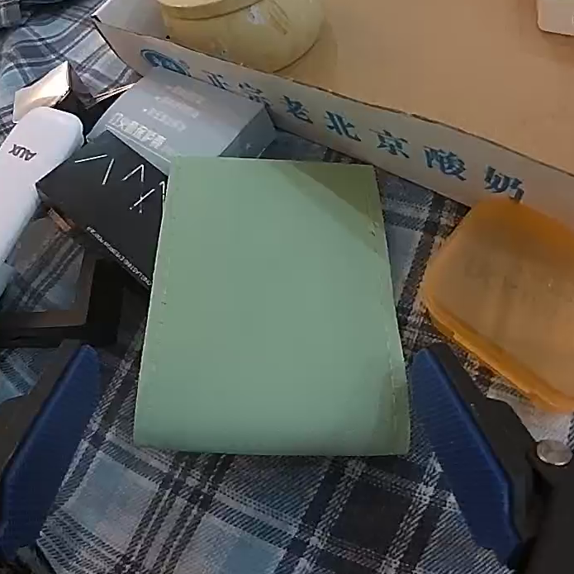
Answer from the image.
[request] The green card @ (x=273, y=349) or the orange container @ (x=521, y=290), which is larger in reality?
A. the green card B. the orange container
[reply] A. the green card
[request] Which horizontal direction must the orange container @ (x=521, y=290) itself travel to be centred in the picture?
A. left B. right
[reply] A. left
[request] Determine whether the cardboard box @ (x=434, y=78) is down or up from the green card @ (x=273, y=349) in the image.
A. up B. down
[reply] A. up
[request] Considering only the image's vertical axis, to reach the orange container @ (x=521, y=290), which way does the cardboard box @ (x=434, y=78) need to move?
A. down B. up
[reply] A. down
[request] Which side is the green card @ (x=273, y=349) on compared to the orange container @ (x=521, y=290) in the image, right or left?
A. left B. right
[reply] A. left
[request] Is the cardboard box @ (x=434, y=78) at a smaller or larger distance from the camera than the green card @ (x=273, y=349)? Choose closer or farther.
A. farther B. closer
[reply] A. farther
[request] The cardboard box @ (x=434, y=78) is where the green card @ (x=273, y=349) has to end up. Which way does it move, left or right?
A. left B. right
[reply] B. right
